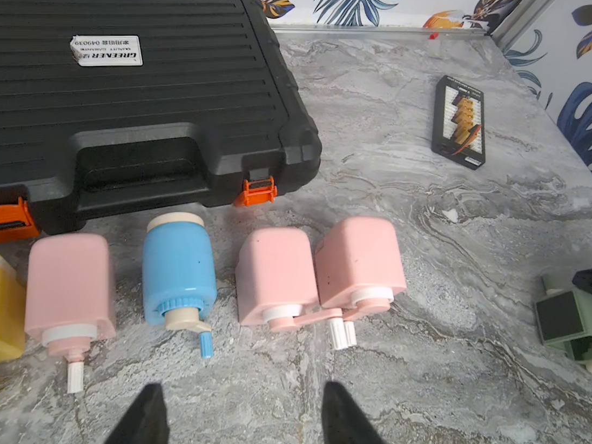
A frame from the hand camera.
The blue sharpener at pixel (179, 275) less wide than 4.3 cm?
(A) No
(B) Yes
(A)
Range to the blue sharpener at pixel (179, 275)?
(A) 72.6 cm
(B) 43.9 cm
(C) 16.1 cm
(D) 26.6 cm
(D)
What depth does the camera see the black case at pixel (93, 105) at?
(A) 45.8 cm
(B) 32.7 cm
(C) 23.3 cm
(B)
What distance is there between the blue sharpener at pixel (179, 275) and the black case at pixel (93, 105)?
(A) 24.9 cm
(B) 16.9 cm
(B)
